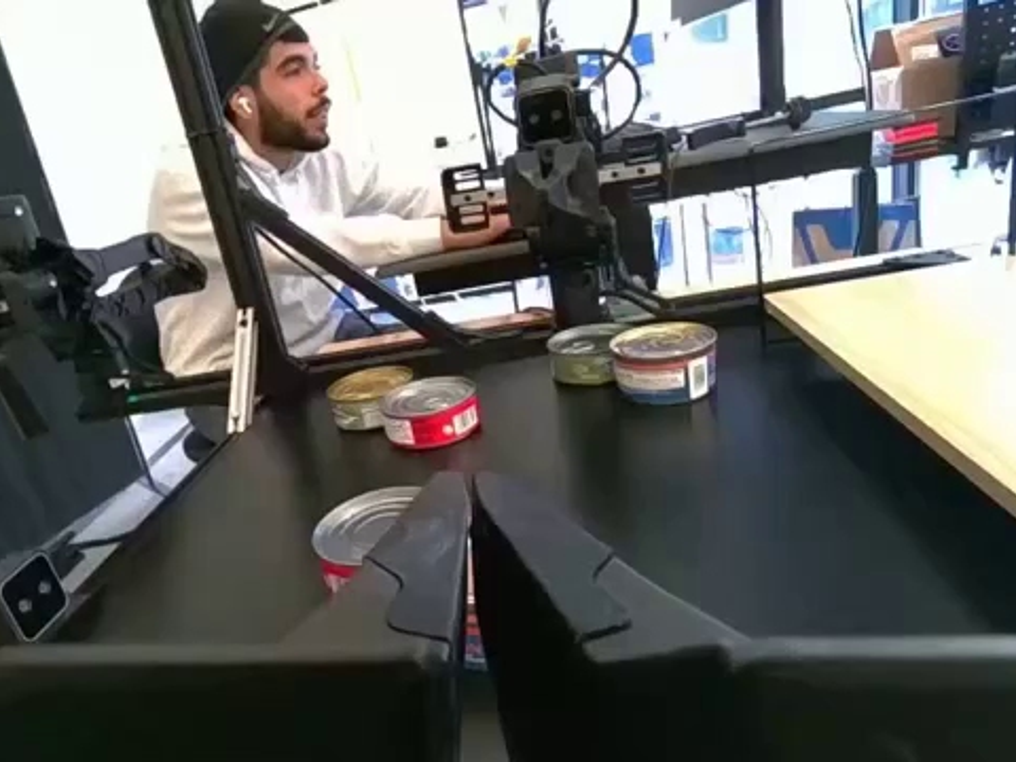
the red-labelled tin at (430, 409) width: 8 cm
